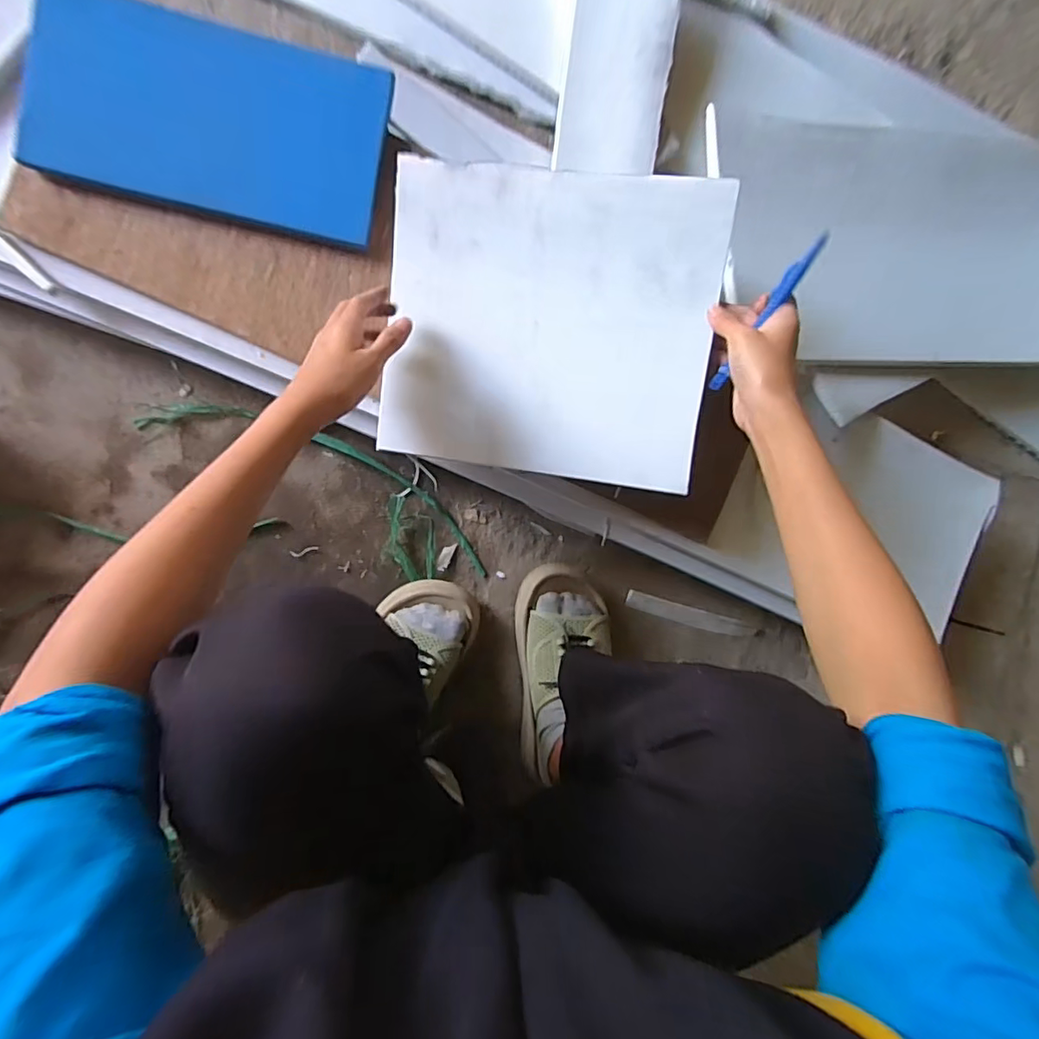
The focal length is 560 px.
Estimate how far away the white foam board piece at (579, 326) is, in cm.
48.4
